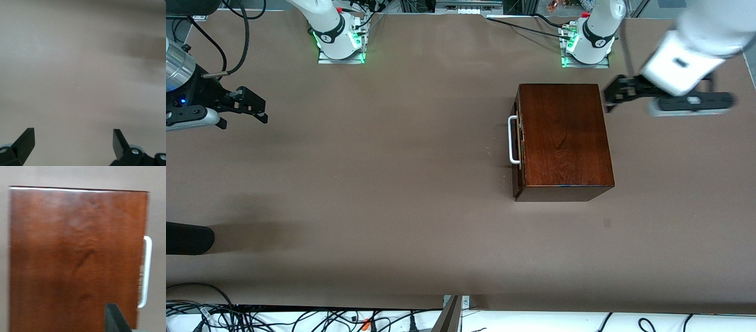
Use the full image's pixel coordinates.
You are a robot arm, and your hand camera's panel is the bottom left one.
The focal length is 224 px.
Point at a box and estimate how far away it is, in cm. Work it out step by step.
Position in the image: (74, 273)
Endpoints: (9, 271), (139, 275)
Size in pixels = sqrt((139 - 9)^2 + (275 - 271)^2) = 130 px
Real size ≈ 24.9 cm
Distance from the camera = focal length * real size / size in pixels = 224 * 24.9 / 130 = 42.9 cm
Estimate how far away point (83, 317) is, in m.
0.44
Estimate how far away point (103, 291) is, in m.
0.43
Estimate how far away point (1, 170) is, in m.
0.61
